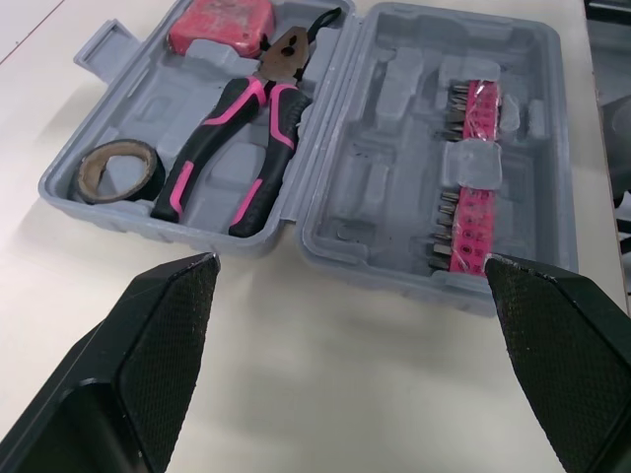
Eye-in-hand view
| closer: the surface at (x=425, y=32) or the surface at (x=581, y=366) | surface at (x=581, y=366) |
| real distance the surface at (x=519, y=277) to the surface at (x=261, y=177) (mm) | 132 |
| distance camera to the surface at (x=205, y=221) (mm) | 186 |
